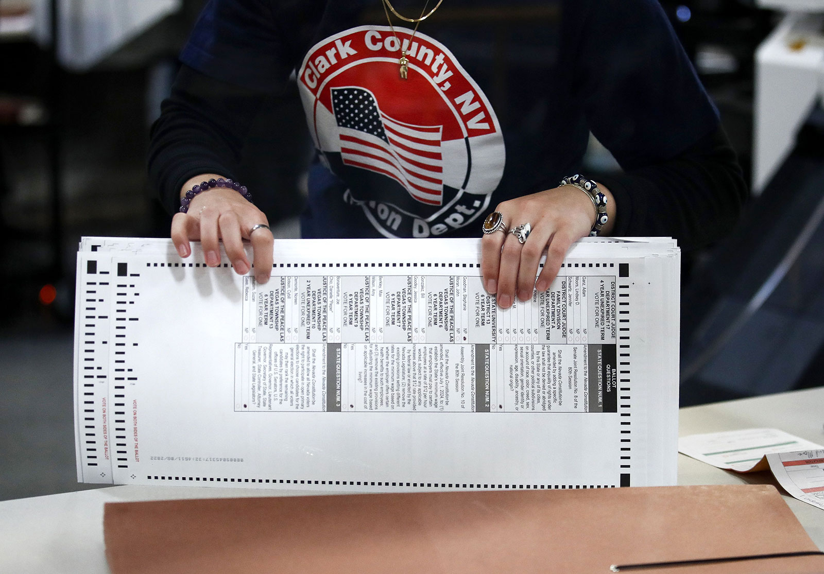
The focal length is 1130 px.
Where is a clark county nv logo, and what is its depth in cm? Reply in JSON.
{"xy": [402, 130], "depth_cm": 110.4}
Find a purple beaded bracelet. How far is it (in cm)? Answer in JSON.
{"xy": [209, 186], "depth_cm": 105.6}
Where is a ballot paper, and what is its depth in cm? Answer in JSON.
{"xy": [375, 369], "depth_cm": 98.4}
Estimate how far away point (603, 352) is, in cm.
98.7
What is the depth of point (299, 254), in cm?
99.0
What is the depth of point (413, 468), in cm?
99.0
